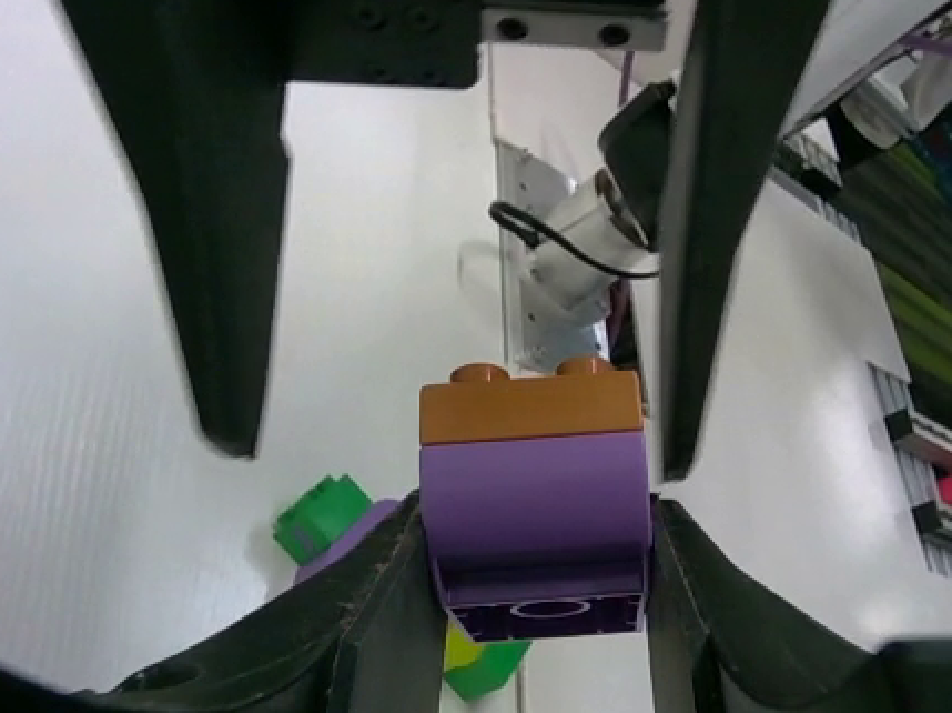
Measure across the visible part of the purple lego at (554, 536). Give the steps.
Physical size ≈ 3.2 cm
Opposite edges: (428, 545), (652, 530)
Size in pixels = √((652 − 428)² + (545 − 530)²) = 225 px
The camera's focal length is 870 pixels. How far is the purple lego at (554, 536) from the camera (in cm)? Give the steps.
Depth = focal length × physical size ÷ size in pixels = 870 × 3.2 ÷ 225 = 12.4 cm
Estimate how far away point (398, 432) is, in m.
0.474
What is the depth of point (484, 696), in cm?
43.7
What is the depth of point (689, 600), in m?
0.096
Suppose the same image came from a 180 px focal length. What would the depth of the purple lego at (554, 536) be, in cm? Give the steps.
Depth = focal length × physical size ÷ size in pixels = 180 × 3.2 ÷ 225 = 2.6 cm
